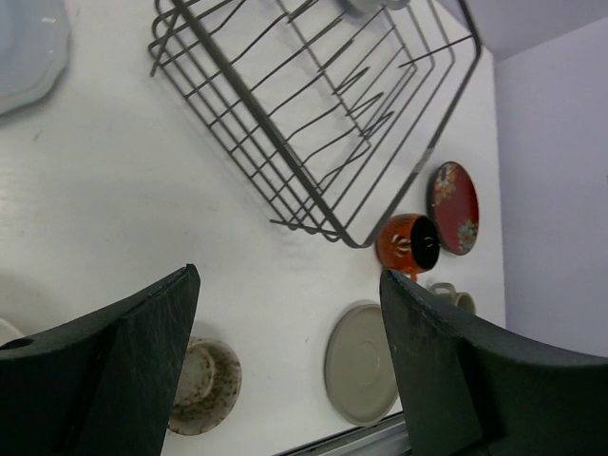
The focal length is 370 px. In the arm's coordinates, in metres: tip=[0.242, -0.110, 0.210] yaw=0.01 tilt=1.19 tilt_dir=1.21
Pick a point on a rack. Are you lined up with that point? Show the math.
Rack: pixel (330, 104)
Where the gripper would land if lowered straight down: (130, 280)
Error right in the image ~ 0.214 m
Error up in the image ~ 0.224 m
Image right, in the arm's axes = (cos(yaw), sin(yaw)) = (cos(0.01), sin(0.01)) = (1.000, 0.010)
Image up, in the arm's axes = (-sin(yaw), cos(yaw)) = (-0.010, 1.000)
Move = error right * image right + error up * image up = 0.214 * (1.000, 0.010) + 0.224 * (-0.010, 1.000) = (0.212, 0.226) m
Goal = tip + move = (0.242, -0.110) + (0.212, 0.226) = (0.454, 0.116) m
Length of the move = sqrt(0.212**2 + 0.226**2) = 0.310 m
Lined up (within 0.02 m)? 0.310 >= 0.02, so no
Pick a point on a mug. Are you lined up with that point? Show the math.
Mug: pixel (408, 241)
Where the gripper would land if lowered straight down: (130, 280)
Error right in the image ~ 0.307 m
Error up in the image ~ 0.056 m
Image right, in the arm's axes = (cos(yaw), sin(yaw)) = (cos(0.01), sin(0.01)) = (1.000, 0.010)
Image up, in the arm's axes = (-sin(yaw), cos(yaw)) = (-0.010, 1.000)
Move = error right * image right + error up * image up = 0.307 * (1.000, 0.010) + 0.056 * (-0.010, 1.000) = (0.306, 0.059) m
Goal = tip + move = (0.242, -0.110) + (0.306, 0.059) = (0.548, -0.051) m
Length of the move = sqrt(0.306**2 + 0.059**2) = 0.312 m
Lined up (within 0.02 m)? 0.312 >= 0.02, so no
